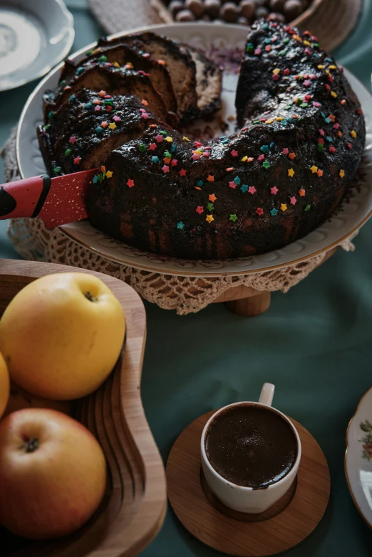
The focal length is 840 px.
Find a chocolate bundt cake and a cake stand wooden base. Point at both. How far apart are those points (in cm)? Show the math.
Chocolate bundt cake: at (214, 173), depth ≈ 59.9 cm
Cake stand wooden base: at (253, 296), depth ≈ 62.5 cm
Difference in the image plane ≈ 9.4 cm
Depth difference = 62.5 − 59.9 = 2.6 cm
Straight-line distance = √(difference in the image plane² + depth difference²) = √(9.4² + 2.6²) = 9.8 cm
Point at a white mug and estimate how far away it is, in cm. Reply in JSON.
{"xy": [244, 492], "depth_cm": 48.8}
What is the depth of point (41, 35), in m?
0.837
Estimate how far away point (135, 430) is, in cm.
42.8
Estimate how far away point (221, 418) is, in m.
0.520
